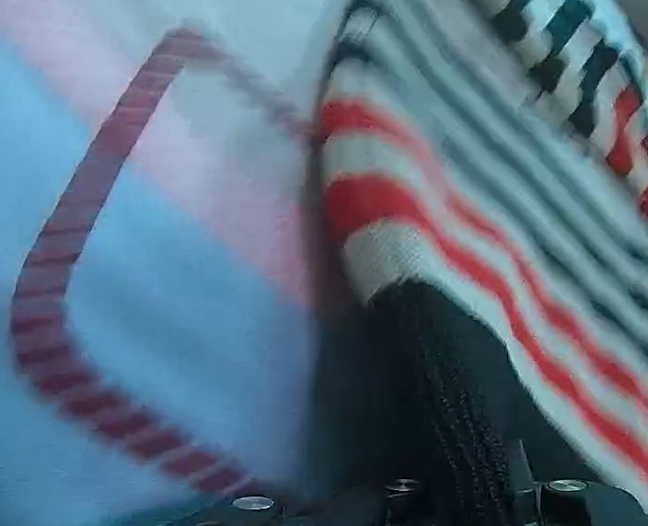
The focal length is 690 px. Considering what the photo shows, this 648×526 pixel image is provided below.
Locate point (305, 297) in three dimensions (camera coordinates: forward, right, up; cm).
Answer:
(15.3, -0.4, -0.8)

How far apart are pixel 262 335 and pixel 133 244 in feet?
0.107

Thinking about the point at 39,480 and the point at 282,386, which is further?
the point at 282,386

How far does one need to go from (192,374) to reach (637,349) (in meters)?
0.229

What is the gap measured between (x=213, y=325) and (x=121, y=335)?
21 millimetres

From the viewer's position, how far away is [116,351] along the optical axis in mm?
117

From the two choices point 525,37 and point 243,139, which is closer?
point 243,139

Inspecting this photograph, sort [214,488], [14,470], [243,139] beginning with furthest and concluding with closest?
[243,139], [214,488], [14,470]

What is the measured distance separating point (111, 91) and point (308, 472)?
8.8 centimetres

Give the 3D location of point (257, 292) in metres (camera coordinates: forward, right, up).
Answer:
(0.145, -0.014, -0.006)

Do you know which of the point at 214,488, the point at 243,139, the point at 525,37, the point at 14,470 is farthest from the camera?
the point at 525,37

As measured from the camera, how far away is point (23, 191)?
0.114 metres

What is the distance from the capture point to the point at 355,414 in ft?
0.485

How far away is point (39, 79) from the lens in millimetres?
125

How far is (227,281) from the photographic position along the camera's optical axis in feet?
0.462

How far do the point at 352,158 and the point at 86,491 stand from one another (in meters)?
0.104

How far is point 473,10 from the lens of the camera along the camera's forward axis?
0.307 m

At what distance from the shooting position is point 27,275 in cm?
10.9

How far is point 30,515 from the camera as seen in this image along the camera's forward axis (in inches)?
3.69

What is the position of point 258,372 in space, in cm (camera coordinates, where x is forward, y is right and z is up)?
(13.6, -1.3, -2.2)

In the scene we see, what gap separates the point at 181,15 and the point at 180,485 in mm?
112

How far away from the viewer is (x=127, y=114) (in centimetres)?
13.9
